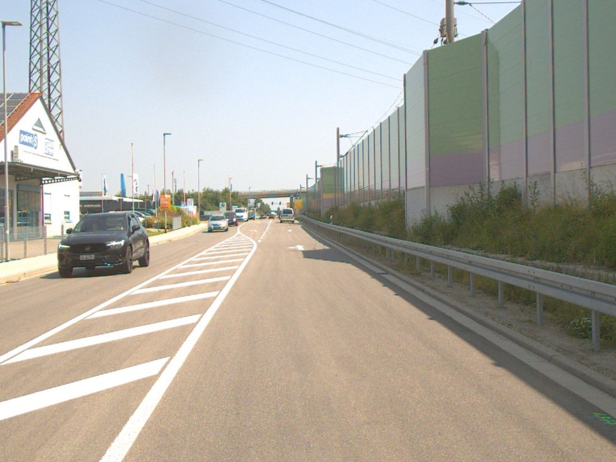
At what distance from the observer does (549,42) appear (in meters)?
20.0

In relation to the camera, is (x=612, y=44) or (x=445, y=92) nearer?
(x=612, y=44)

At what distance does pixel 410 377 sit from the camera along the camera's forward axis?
25.7 ft

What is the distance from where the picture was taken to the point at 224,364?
27.6 ft

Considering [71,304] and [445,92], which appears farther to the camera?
[445,92]

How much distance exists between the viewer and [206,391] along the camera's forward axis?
7.23 m

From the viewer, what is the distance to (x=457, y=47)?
27.2m

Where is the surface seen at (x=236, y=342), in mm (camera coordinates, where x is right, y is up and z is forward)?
(-848, -1260, 9900)

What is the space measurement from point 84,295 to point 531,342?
9.53 metres

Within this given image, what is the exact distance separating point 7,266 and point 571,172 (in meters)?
16.7

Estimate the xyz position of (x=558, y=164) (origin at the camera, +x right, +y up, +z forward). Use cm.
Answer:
(601, 153, 1972)

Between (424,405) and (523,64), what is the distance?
1719 cm

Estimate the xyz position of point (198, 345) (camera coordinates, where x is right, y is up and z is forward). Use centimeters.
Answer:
(-128, -127, 973)

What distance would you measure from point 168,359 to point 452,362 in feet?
9.74

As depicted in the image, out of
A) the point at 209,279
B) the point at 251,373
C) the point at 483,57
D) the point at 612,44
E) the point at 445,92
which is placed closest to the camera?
the point at 251,373

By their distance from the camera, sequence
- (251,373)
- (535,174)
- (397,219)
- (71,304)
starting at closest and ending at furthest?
(251,373) < (71,304) < (535,174) < (397,219)

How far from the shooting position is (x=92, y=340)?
10.3 m

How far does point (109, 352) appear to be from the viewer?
30.5 ft

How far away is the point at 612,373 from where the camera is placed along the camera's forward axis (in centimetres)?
784

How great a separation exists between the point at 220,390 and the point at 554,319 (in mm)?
6168

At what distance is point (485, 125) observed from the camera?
26.0 metres

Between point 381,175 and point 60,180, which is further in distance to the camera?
point 60,180

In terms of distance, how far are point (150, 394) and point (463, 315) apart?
677 centimetres
